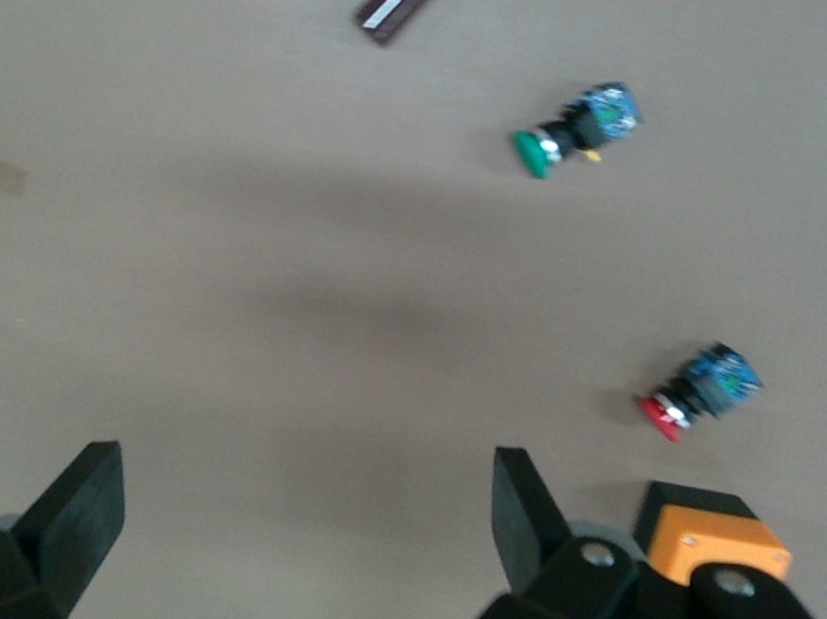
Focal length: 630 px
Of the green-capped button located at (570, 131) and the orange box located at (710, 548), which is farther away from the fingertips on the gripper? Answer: orange box
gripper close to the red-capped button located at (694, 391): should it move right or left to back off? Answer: left
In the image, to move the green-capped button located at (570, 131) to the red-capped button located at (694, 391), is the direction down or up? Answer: down
